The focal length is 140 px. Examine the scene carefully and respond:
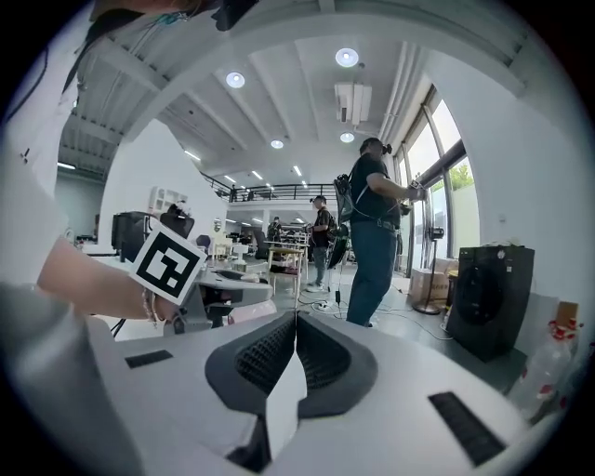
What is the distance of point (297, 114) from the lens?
14.550 feet

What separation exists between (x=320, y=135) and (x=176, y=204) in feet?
20.807

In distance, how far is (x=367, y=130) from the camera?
4425mm

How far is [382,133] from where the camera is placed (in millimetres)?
3787

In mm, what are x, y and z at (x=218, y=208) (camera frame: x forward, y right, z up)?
(4835, -2994, 1188)

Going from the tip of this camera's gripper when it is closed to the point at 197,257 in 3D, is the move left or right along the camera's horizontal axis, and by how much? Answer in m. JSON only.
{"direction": "left", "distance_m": 0.101}

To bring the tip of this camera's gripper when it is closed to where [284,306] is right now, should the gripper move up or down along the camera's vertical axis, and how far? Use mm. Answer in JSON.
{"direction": "down", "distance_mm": 789}

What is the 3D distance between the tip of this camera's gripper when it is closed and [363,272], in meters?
0.995

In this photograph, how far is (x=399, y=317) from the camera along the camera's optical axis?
1.361 m

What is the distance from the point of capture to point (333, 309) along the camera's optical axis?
164.2 cm

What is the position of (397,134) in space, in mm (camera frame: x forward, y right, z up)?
(3439, 3355, 3562)

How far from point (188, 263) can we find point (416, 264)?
15.558 feet

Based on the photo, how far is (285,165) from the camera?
6697mm

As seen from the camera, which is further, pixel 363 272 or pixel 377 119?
pixel 377 119

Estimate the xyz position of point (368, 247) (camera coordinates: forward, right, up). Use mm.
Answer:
(913, 494, -55)

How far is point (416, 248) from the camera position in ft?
10.967

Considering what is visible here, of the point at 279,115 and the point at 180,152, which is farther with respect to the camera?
the point at 279,115

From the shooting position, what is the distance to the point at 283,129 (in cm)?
527.7

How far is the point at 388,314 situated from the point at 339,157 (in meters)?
6.891

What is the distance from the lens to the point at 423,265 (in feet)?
9.324

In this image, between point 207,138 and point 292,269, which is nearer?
point 292,269

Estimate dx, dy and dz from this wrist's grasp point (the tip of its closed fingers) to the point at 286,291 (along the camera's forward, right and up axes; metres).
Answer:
(2.140, -0.176, -0.807)

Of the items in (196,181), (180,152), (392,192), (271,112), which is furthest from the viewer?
(271,112)

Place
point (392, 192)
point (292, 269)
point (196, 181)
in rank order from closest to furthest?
point (392, 192), point (292, 269), point (196, 181)

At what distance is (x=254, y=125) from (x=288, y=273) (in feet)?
21.260

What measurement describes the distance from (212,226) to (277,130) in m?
5.001

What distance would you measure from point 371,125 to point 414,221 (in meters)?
3.989
